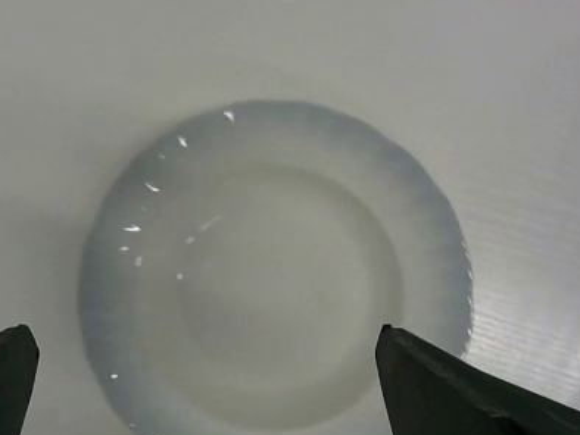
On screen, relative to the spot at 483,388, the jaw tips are higher.
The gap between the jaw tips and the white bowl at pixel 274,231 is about 14.5 centimetres.
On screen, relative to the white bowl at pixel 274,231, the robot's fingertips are lower.
